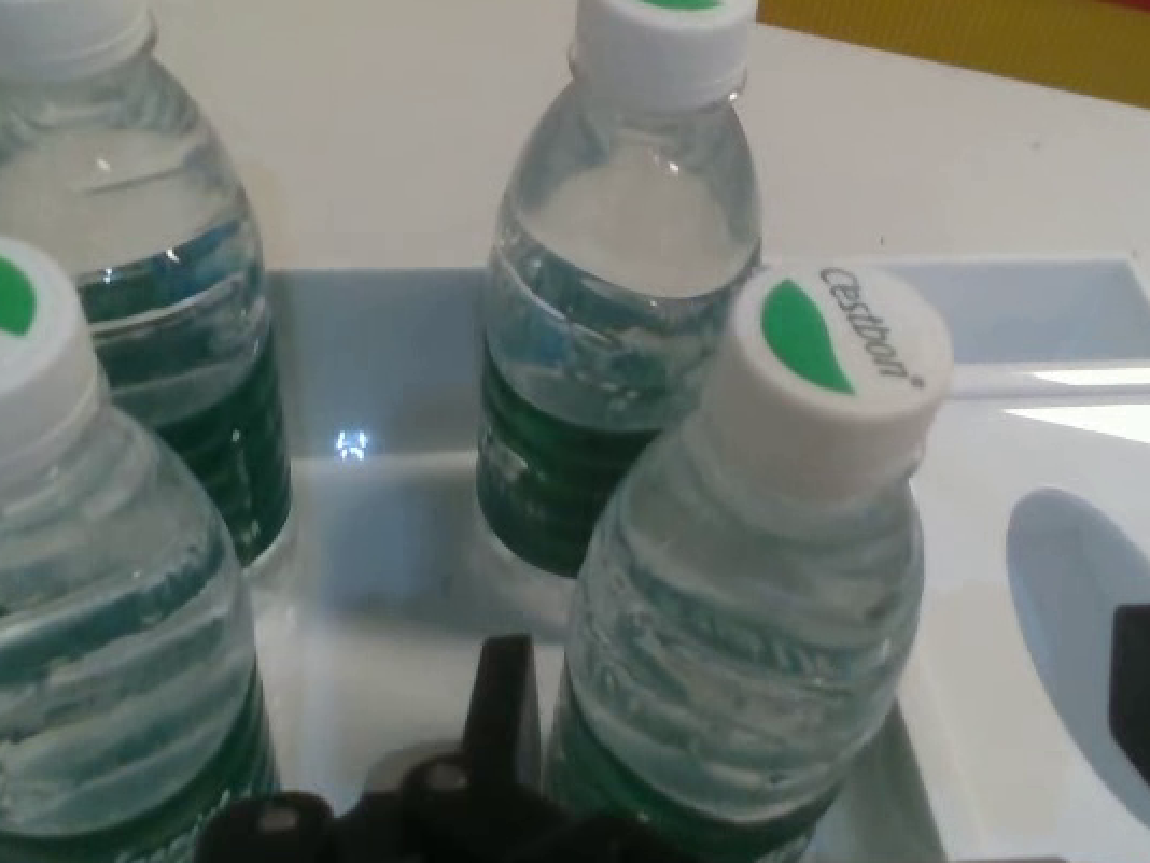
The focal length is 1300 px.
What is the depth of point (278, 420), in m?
0.314
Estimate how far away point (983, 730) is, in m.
0.274
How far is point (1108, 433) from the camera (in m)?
0.331
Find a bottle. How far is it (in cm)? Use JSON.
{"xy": [744, 616], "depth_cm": 20.3}
